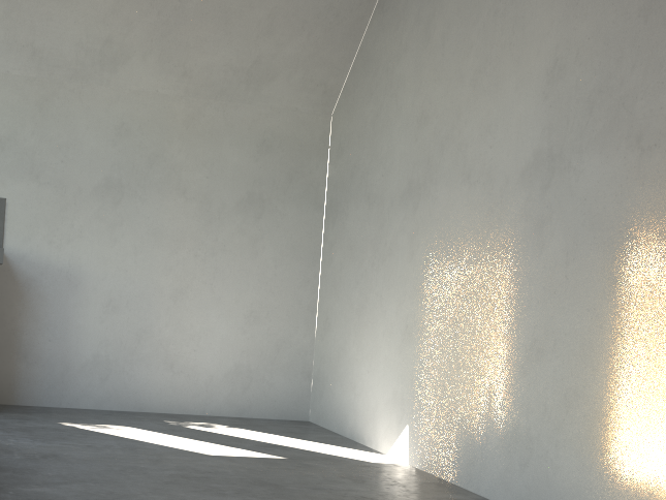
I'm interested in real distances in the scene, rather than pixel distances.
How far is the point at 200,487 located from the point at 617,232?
83.1 inches

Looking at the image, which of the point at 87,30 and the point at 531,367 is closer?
the point at 531,367

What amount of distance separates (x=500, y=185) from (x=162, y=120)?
2.82m

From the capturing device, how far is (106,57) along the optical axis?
249 inches

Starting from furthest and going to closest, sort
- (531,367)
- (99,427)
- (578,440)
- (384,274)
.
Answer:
(384,274), (99,427), (531,367), (578,440)

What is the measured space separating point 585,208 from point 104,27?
140 inches

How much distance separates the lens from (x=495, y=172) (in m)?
4.89

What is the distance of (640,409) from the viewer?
373cm

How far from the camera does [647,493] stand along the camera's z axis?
3645mm

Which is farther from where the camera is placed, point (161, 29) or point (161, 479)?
point (161, 29)

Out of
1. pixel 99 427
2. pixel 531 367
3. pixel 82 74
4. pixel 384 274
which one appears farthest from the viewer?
pixel 82 74

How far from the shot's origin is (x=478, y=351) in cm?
485

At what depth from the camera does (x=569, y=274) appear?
4233 mm

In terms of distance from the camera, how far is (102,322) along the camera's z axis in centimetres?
641

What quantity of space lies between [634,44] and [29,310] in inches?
166

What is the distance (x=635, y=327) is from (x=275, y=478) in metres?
1.83

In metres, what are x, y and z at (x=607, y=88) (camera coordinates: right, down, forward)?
(1.14, -0.67, 4.14)

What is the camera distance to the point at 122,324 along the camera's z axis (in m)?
6.46

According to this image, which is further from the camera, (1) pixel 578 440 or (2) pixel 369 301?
(2) pixel 369 301

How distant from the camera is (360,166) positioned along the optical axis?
6.51 meters

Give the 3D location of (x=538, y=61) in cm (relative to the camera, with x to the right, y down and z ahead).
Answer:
(96, -89, 463)

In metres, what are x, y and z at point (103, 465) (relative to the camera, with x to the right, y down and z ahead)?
(-1.15, 1.08, 4.35)

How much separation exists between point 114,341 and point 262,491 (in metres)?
2.62
